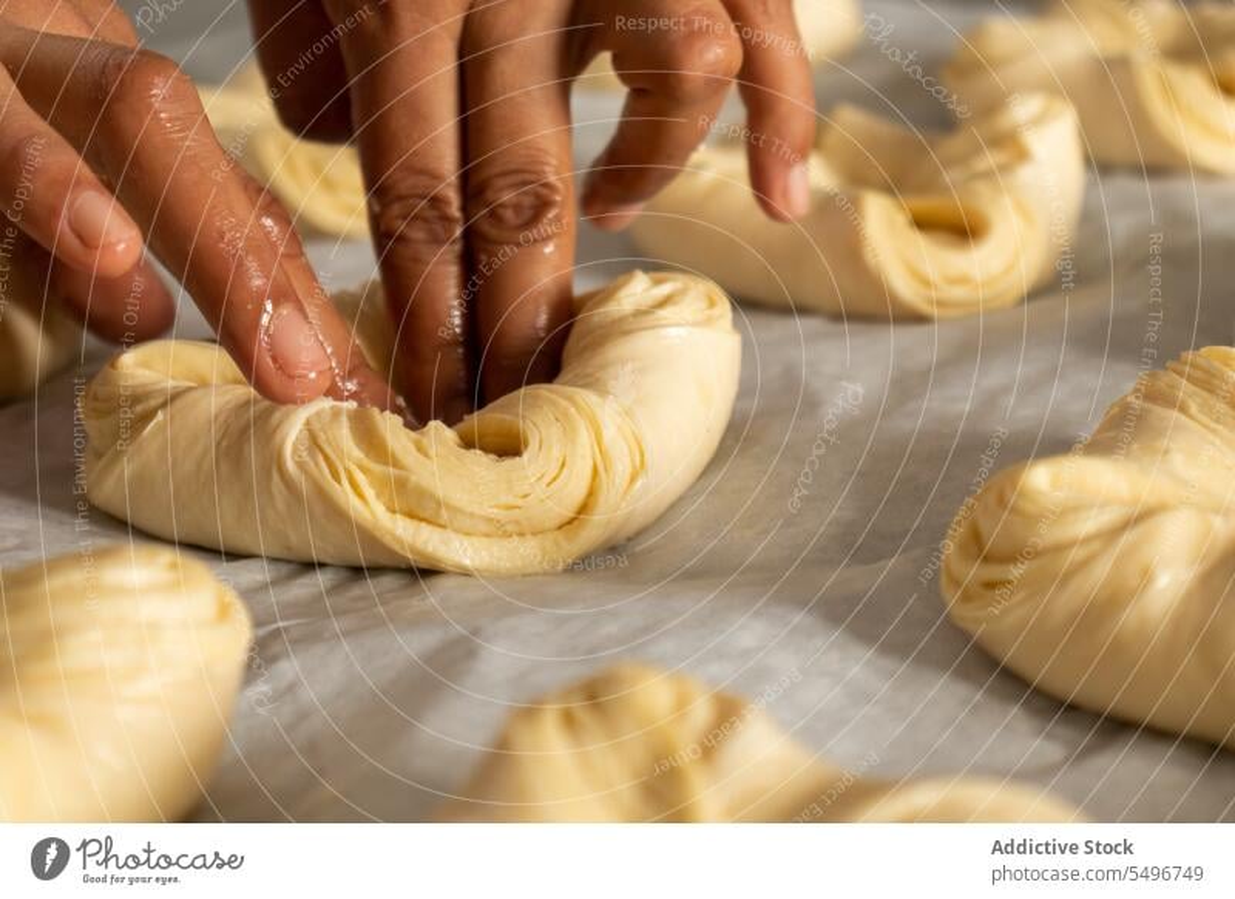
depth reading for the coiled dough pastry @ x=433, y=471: 38.1 centimeters
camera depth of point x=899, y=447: 42.9 centimeters
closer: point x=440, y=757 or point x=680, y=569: point x=440, y=757
